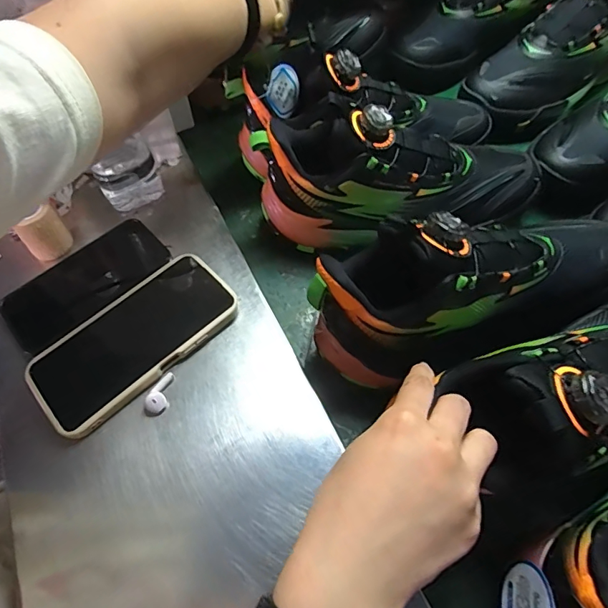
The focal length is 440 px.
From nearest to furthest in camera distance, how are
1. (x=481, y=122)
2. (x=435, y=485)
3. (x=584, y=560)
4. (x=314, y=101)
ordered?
1. (x=435, y=485)
2. (x=584, y=560)
3. (x=314, y=101)
4. (x=481, y=122)

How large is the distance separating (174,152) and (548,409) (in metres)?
0.422

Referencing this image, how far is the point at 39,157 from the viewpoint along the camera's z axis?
0.174 metres

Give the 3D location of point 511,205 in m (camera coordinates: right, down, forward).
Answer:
(0.196, -0.093, 0.433)

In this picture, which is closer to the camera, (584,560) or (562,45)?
(584,560)

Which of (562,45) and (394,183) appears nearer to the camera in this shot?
(394,183)

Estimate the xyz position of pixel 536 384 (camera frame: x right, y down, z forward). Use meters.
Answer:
(0.124, 0.044, 0.247)

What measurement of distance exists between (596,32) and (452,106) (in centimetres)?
18.7

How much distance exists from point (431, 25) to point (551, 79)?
153 millimetres

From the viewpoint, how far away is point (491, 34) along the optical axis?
565mm

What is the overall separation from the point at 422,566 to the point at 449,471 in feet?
0.148

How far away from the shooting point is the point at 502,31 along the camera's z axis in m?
0.568

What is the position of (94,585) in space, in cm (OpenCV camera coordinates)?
(-16.8, 22.4, 34.1)

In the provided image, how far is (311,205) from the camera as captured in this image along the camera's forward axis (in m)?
0.407

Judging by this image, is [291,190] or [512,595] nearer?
[512,595]

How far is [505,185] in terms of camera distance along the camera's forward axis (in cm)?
42.8

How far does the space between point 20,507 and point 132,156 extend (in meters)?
0.329

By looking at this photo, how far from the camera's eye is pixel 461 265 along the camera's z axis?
0.305 m

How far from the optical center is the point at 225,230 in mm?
432

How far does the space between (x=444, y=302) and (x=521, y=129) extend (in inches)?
12.79

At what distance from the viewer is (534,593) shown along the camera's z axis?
10.50 inches

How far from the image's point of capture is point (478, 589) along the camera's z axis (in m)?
0.317

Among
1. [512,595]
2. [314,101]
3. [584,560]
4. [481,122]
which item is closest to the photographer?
[584,560]
